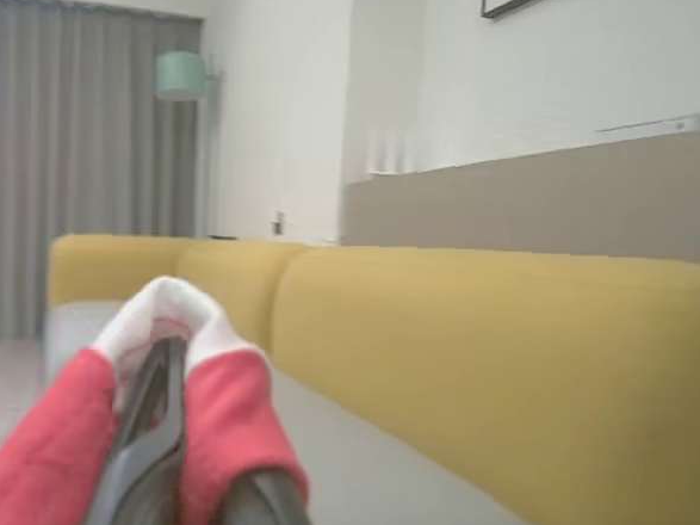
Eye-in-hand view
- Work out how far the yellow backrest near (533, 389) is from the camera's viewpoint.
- 0.89 m
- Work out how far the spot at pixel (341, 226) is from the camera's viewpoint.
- 2.04 m
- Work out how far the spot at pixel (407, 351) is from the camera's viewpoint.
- 1.15 m
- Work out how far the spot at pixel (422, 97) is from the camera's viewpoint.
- 2.14 m
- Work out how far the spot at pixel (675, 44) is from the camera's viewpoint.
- 1.42 m
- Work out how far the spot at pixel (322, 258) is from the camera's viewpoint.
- 1.57 m
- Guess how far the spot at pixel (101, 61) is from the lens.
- 3.31 m
